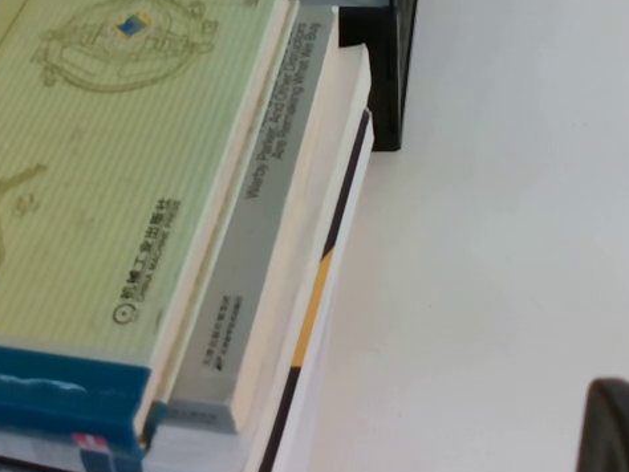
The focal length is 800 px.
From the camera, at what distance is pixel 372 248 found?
386 millimetres

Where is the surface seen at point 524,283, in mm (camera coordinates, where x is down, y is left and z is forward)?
(21, -96, 367)

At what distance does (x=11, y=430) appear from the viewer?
23.0 cm

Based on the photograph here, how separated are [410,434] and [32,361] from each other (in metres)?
0.167

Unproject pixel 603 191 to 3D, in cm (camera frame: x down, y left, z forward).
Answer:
(-2.2, -14.0, 39.2)

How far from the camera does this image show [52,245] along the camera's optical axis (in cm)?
23.9

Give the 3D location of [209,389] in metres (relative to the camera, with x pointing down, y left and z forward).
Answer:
(0.044, 0.030, 0.232)

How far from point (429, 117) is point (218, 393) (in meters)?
0.245

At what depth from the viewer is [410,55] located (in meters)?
0.459

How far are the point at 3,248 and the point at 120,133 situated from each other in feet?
0.171

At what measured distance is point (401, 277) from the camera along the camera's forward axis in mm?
374

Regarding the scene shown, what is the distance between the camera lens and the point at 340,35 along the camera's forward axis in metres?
0.356

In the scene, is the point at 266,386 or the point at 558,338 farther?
the point at 558,338

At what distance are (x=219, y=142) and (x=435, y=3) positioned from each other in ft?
0.887

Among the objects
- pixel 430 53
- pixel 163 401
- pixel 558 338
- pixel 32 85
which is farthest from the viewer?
pixel 430 53

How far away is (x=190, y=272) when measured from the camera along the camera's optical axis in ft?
0.778

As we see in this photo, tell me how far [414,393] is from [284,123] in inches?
5.16

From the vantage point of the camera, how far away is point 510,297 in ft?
1.191

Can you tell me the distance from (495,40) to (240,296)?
10.99 inches

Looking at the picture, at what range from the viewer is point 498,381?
341mm

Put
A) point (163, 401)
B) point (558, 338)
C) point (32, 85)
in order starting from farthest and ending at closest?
point (558, 338) > point (32, 85) > point (163, 401)

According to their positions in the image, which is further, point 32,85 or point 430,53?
point 430,53

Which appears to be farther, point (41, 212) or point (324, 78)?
point (324, 78)
